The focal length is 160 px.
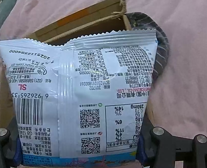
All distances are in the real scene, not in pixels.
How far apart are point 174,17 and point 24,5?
0.612 m

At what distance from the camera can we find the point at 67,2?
2.026ft

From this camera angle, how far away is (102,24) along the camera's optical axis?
23.4 centimetres

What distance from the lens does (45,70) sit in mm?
78

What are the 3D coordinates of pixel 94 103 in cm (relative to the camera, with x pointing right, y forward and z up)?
(-0.4, 7.7, -1.0)

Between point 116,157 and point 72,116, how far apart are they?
3.5 centimetres

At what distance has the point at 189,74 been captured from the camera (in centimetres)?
27.2

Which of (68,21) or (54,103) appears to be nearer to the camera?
(54,103)

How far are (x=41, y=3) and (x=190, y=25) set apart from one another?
0.645 m

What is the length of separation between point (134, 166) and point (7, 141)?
221 mm

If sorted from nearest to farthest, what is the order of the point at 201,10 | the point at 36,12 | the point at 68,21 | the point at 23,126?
the point at 23,126, the point at 201,10, the point at 68,21, the point at 36,12

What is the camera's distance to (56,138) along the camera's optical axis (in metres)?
0.075

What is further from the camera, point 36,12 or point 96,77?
point 36,12

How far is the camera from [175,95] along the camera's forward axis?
269mm

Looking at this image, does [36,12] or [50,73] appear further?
[36,12]

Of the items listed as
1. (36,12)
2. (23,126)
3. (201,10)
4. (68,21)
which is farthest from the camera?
(36,12)

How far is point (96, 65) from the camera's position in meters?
0.083

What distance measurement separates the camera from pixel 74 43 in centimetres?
9.2

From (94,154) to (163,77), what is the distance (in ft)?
0.842

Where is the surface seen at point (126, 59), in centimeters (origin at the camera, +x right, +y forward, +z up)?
(1.3, 8.6, 1.3)

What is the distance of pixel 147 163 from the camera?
0.072 meters

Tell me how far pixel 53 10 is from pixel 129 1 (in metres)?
0.345

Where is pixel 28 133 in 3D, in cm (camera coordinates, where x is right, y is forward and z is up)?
(-3.8, 7.3, -2.7)
